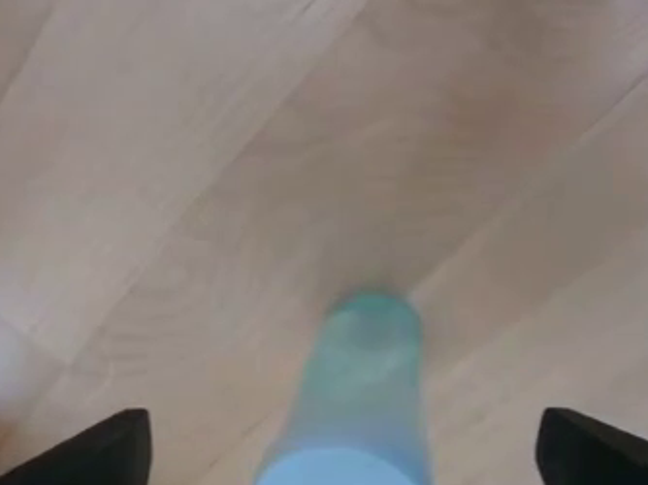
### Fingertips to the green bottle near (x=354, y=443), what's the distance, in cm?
Roughly 2.4 cm

